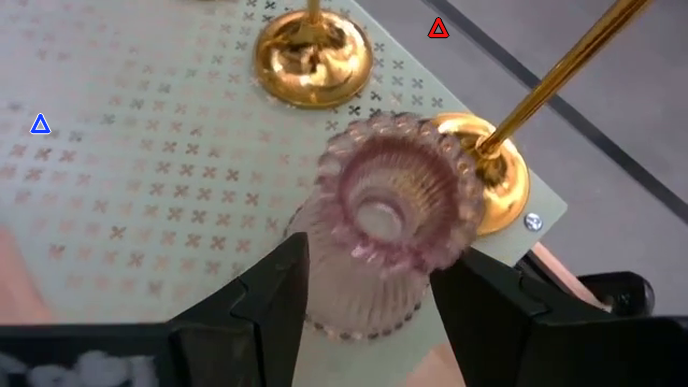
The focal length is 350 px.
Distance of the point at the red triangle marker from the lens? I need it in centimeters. 150.2 cm
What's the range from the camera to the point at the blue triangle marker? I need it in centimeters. 17.2 cm
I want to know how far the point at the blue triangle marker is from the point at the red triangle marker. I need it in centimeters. 159.6 cm
